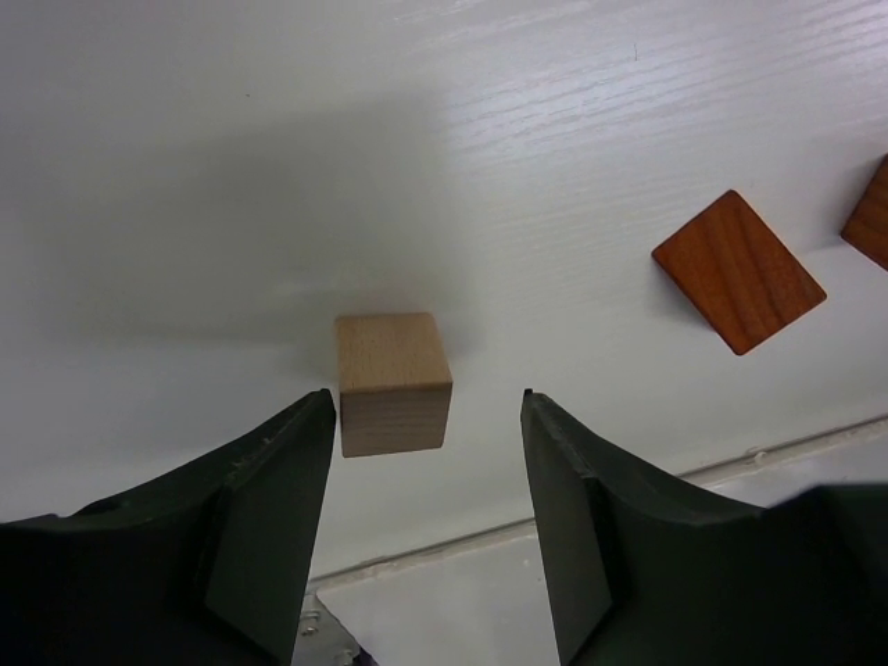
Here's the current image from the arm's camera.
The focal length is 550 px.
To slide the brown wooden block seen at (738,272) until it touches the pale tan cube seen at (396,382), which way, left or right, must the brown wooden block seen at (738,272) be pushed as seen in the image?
Left
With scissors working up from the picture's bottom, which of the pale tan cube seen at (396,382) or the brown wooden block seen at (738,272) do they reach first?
The pale tan cube
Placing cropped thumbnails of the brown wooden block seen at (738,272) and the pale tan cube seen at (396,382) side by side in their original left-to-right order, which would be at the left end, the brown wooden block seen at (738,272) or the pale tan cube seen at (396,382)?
The pale tan cube
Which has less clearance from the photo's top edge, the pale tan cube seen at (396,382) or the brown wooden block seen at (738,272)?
The brown wooden block
